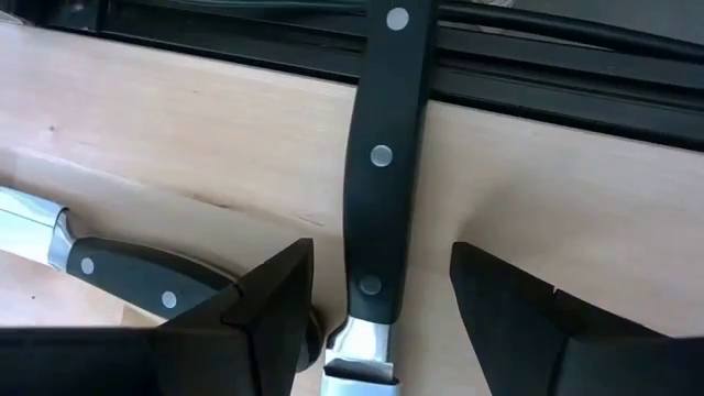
Locate a black-handled knife and estimate the distance from the camera (centimeters).
(374, 165), 9 centimetres
what is distance of the spot at pixel (453, 287) to the camera
Round it.
10 centimetres
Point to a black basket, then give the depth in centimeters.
black basket not found
